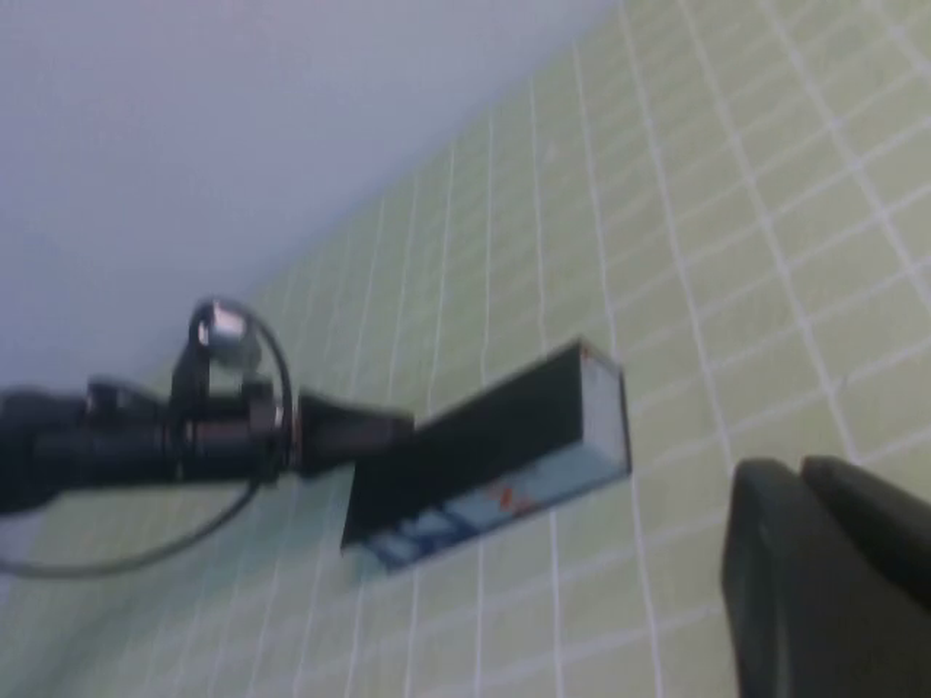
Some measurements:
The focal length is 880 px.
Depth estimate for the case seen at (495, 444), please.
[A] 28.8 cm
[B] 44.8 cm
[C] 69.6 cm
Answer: B
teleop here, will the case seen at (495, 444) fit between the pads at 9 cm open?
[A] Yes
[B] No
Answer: A
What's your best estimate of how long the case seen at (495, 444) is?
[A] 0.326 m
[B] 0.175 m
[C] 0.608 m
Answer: B
